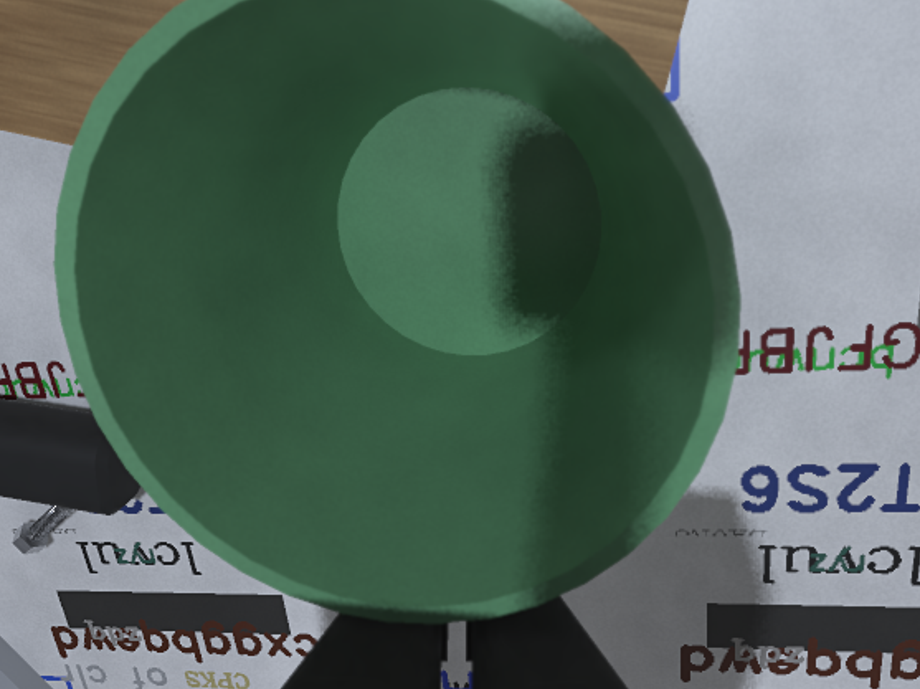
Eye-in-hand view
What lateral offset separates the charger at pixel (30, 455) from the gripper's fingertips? Left: 10.6 cm.
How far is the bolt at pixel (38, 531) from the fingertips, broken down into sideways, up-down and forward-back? Left: 11.8 cm, down: 4.4 cm, forward: 4.9 cm.
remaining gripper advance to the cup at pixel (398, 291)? About 4.4 cm.
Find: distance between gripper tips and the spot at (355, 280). About 6.2 cm.
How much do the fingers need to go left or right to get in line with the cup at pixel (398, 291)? Left: 1.4 cm.
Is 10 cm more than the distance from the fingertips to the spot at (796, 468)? Yes.
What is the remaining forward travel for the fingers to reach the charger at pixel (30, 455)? About 3.8 cm.
